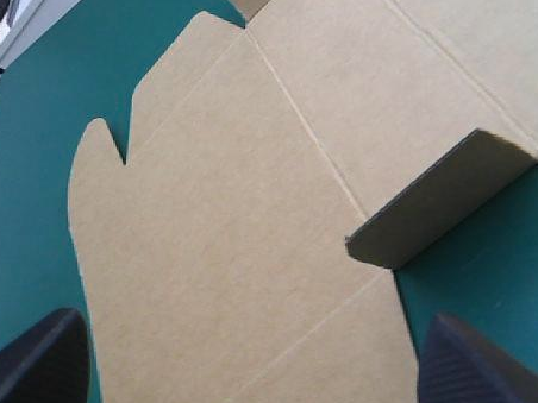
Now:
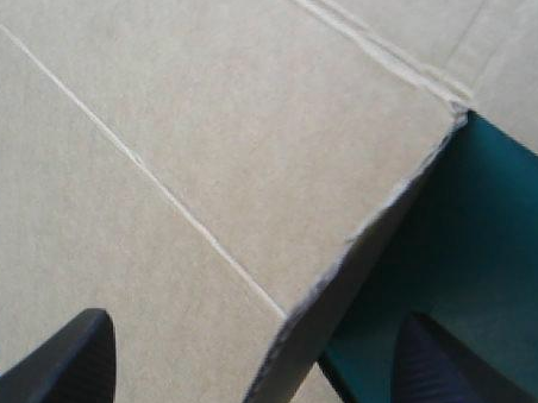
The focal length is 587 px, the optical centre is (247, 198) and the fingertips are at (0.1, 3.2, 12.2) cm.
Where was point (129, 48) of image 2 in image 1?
[351, 85]
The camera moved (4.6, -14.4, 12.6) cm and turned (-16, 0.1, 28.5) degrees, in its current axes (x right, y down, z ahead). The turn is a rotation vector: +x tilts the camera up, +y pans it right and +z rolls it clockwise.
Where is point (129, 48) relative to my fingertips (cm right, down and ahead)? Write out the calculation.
Same point in image 1: (351, 85)
Lens distortion: small
Corrected for the turn = (351, 85) rotated by (16, -0.1, -28.5) degrees = (244, -134)
Parallax in y = -134 - 48 = -182 px
Pixels from centre = -134 - 198 = -332 px
Depth = (focal length * move down - pixels from centre * move ahead) / parallax = (587 * (-14.4) - (-332) * 12.6) / (-182) = (-8452.8 - (-4183.2)) / (-182) = -4269.6 / (-182) = 23.5 cm
Right of the camera = (x - centre x) * depth / focal length = (129 - 247) * 23.5 / 587 = -4.7 cm
Down from the camera = (y - centre y) * depth / focal length = (48 - 198) * 23.5 / 587 = -6.0 cm
From the fingertips = (right, down, depth) - fingertips = (-4.7, -6.0, 23.5) - (0.1, 3.2, 12.2) = (-4.8, -9.2, 11.3) cm
Between the fingers? no
